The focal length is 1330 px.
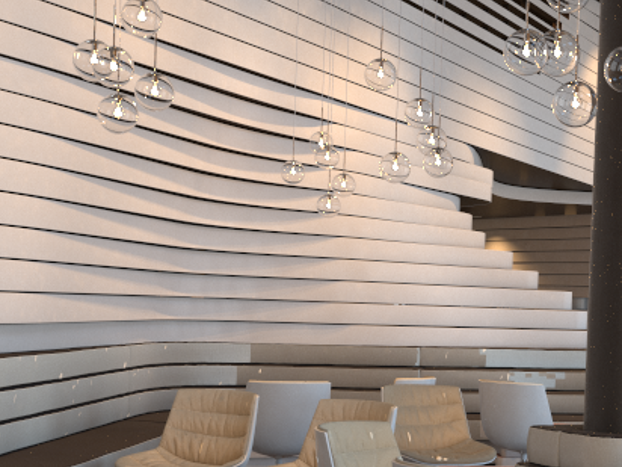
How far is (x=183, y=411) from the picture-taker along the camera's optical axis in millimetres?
7406

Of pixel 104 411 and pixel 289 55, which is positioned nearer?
pixel 104 411

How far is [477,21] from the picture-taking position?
13690mm

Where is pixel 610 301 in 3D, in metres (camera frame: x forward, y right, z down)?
(6.00, 1.37, 0.31)

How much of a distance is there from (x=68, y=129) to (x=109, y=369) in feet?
6.26

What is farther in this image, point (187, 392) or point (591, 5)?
point (591, 5)

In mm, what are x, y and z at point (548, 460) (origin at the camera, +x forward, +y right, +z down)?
(6039, 1099, 1047)

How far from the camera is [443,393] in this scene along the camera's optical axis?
8.37 m

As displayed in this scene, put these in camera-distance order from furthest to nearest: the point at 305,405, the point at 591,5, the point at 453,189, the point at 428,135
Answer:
the point at 591,5 → the point at 453,189 → the point at 305,405 → the point at 428,135

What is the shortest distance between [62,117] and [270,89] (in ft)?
7.84

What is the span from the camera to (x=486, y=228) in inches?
865

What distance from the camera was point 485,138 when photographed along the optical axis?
13.7m

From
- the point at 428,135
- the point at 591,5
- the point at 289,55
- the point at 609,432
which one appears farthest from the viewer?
the point at 591,5

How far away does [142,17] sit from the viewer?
5.67m

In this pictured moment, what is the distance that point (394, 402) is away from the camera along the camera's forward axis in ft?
27.0

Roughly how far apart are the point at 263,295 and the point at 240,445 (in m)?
3.80

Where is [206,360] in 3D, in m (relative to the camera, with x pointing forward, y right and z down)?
(10.69, -0.83, 1.01)

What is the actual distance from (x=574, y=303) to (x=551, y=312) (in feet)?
29.3

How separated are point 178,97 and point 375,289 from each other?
287 centimetres

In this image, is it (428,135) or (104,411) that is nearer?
(428,135)

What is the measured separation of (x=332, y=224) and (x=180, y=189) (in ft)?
5.99

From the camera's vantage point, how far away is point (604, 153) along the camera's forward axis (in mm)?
6087

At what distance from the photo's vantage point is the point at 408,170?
723 centimetres
